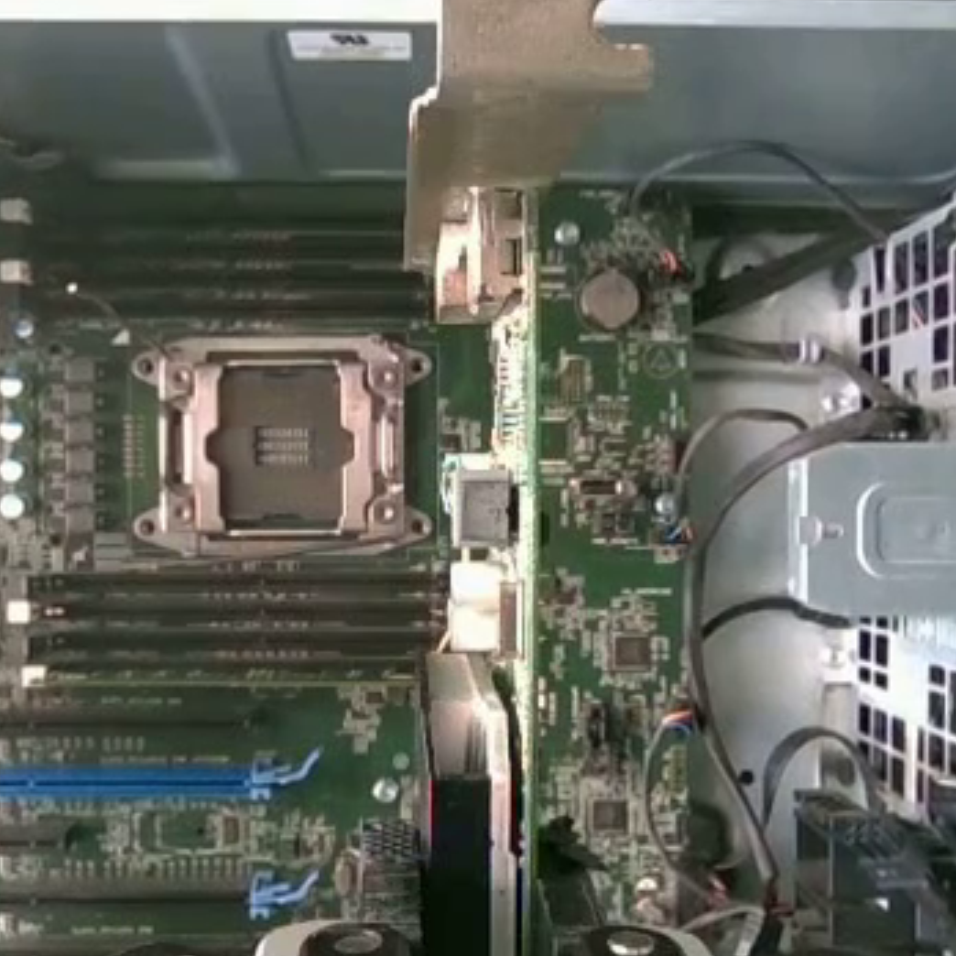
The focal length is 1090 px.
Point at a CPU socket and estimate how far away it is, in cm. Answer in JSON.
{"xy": [278, 427], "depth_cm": 37.4}
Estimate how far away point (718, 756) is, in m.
0.37
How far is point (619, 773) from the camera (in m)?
0.38
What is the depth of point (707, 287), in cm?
39.1
